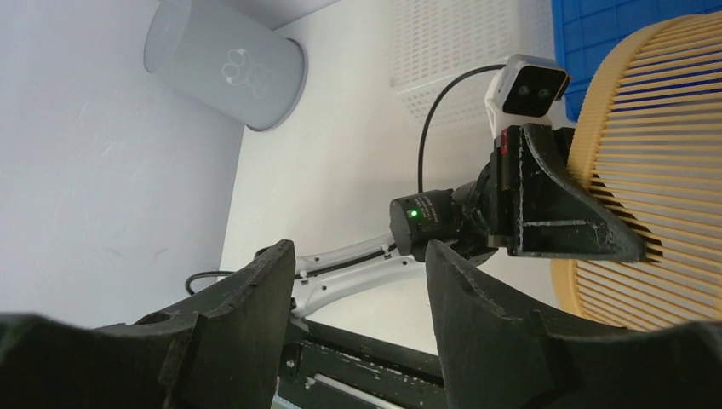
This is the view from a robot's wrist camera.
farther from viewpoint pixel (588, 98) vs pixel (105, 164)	pixel (105, 164)
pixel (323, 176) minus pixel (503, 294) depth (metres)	0.666
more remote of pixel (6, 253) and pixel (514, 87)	pixel (6, 253)
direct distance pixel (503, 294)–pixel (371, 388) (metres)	0.572
